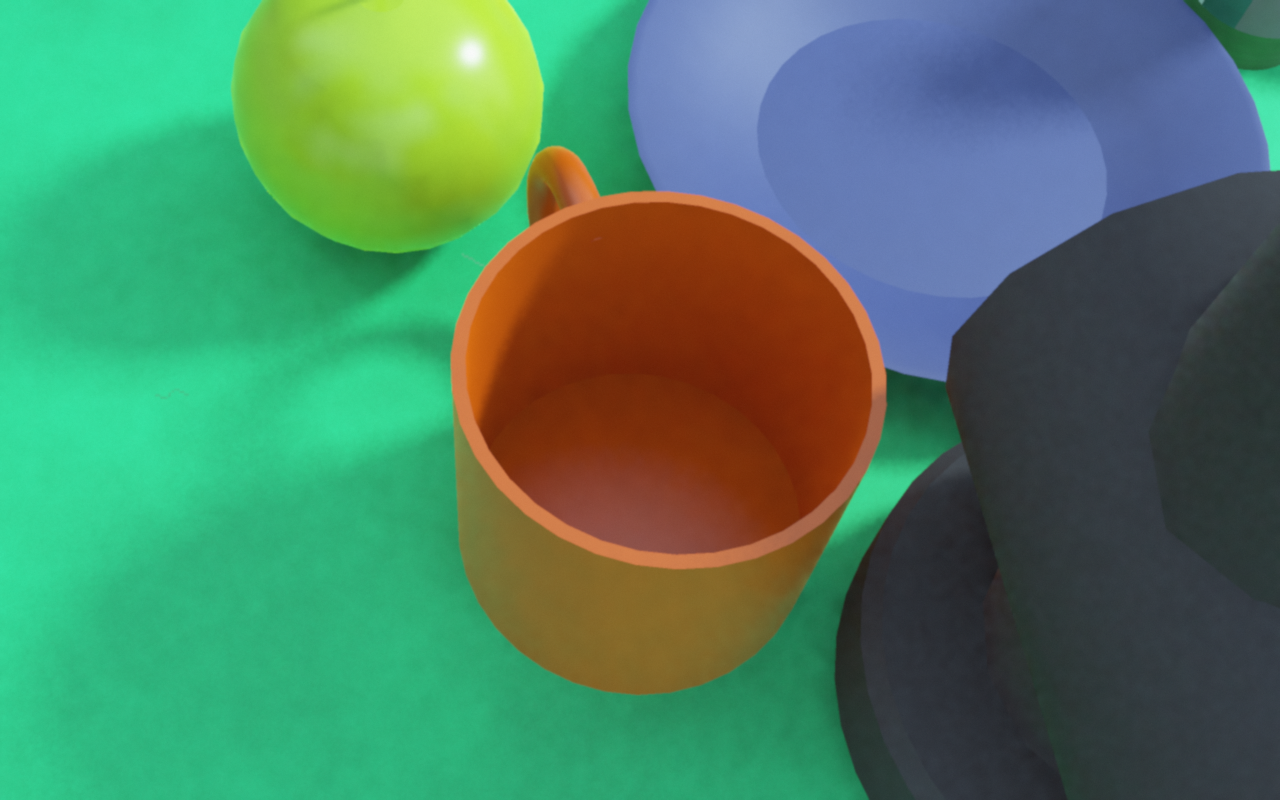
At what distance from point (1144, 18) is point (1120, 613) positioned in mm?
275

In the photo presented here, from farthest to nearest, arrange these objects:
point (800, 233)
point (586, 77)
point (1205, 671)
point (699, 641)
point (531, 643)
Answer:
point (586, 77) > point (800, 233) > point (531, 643) > point (699, 641) > point (1205, 671)

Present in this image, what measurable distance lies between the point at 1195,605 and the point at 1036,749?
0.087 m

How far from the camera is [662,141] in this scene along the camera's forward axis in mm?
390

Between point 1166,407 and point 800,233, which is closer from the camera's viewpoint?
point 1166,407

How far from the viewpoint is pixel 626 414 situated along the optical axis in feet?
1.195

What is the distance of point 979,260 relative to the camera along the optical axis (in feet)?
1.317

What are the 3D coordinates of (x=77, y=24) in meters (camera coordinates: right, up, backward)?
(-0.173, 0.116, -0.418)

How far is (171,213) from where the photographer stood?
0.387 meters

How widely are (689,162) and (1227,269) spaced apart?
18.6cm

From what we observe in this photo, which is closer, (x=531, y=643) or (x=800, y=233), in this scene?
(x=531, y=643)

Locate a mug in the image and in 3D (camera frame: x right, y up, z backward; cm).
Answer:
[654,429], at (0.4, -0.8, -36.3)

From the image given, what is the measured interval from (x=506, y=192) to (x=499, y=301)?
2.67 inches

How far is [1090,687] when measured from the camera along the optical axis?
23.6cm

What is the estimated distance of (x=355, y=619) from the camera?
33.3 centimetres

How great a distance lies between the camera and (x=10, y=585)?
32.9 centimetres

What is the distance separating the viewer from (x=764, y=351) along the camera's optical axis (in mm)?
339

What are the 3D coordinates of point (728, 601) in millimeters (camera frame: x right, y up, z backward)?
(18, -42, -283)
